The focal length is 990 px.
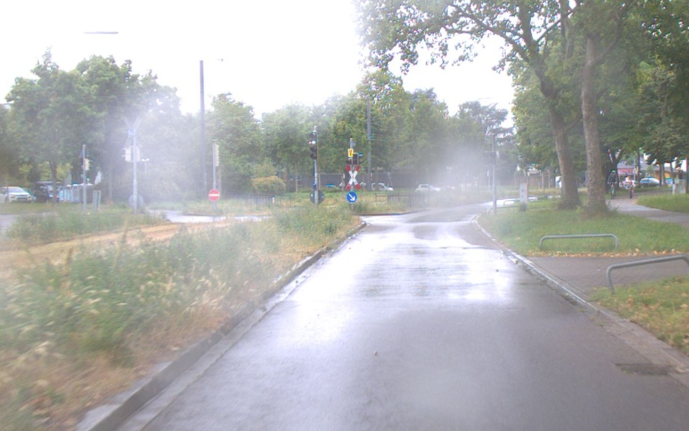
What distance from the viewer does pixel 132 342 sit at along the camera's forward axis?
7999mm

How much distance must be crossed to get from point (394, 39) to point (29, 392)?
1363 inches

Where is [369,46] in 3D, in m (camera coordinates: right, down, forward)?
(0.96, -6.09, 37.48)

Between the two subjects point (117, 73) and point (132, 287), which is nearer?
point (132, 287)

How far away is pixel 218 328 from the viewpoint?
970cm

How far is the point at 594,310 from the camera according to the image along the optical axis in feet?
40.5

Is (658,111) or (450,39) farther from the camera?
(658,111)

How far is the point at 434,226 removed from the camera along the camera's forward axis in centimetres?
3575

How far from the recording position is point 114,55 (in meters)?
72.0

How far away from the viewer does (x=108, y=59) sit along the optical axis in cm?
7822

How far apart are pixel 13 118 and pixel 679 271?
57.6m

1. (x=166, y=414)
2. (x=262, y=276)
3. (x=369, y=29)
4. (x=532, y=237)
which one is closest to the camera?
(x=166, y=414)

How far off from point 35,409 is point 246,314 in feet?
18.0

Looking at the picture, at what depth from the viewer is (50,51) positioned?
65.2m

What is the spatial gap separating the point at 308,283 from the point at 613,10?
1514cm

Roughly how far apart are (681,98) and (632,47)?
6.71m

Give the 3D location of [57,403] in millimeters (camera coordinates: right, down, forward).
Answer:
(-1804, 1131, 6509)

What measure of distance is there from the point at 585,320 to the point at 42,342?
252 inches

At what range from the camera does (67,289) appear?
9.82m

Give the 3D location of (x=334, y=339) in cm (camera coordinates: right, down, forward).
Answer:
(-9, 120, 1019)

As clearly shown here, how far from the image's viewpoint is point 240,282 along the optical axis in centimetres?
1174

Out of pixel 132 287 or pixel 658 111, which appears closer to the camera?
pixel 132 287

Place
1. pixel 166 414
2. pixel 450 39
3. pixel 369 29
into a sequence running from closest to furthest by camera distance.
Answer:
pixel 166 414, pixel 369 29, pixel 450 39
